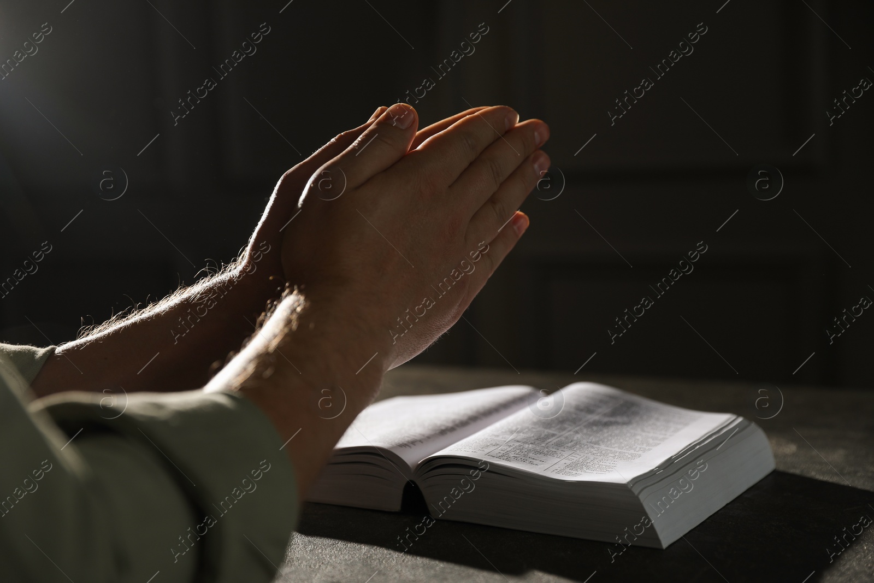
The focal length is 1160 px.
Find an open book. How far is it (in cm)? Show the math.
Location: (550, 460)
Endpoints: (333, 456), (773, 467)
Size in pixels = √((773 - 333)² + (467 - 456)²) = 440 px
True size ≈ 27.0 cm
Distance from the camera = focal length × true size / size in pixels = 1160 × 27.0 / 440 = 71.2 cm
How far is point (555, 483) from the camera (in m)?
0.661
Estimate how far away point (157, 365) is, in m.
0.732
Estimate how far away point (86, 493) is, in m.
0.480
